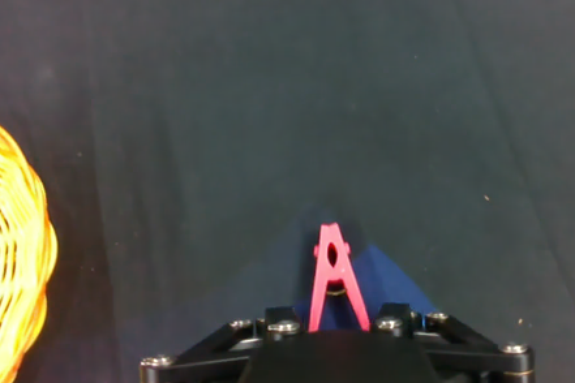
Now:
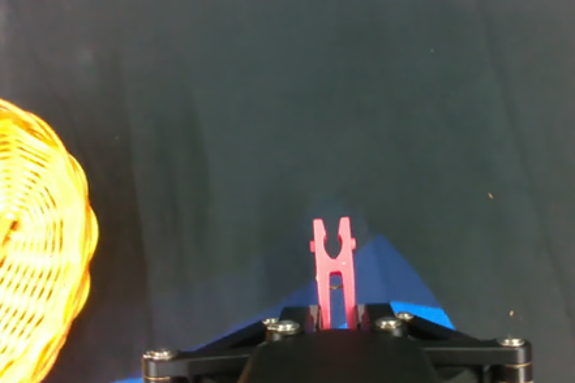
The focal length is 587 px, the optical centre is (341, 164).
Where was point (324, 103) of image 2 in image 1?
[304, 111]
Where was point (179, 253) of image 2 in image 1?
[148, 275]
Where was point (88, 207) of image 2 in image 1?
[47, 222]
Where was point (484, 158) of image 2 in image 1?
[475, 160]
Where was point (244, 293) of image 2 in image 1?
[223, 317]
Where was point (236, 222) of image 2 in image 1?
[212, 238]
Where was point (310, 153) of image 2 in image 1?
[292, 162]
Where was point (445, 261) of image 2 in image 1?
[442, 269]
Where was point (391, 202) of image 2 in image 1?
[381, 210]
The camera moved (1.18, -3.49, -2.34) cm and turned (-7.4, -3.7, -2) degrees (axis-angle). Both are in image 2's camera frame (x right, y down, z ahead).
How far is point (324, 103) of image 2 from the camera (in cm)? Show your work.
Same point in image 1: (304, 111)
Lens distortion: small
Without the rotation = (304, 111) rotated by (7.4, 3.7, 2) degrees = (345, 33)
Disparity in y = 33 - 103 = -70 px
Pixels from centre = 33 - 164 = -131 px
Depth = (focal length * move down - pixels from centre * move ahead) / disparity = (587 * (-3.49) - (-131) * (-2.34)) / (-70) = (-2048.63 - 306.54) / (-70) = -2355.17 / (-70) = 33.6 cm
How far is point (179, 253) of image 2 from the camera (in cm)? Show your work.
Same point in image 1: (148, 275)
Lens distortion: small
Without the rotation = (148, 275) rotated by (7.4, 3.7, 2) degrees = (189, 191)
Disparity in y = 191 - 253 = -62 px
Pixels from centre = 191 - 164 = 27 px
Depth = (focal length * move down - pixels from centre * move ahead) / disparity = (587 * (-3.49) - 27 * (-2.34)) / (-62) = (-2048.63 - (-63.18)) / (-62) = -1985.45 / (-62) = 32.0 cm
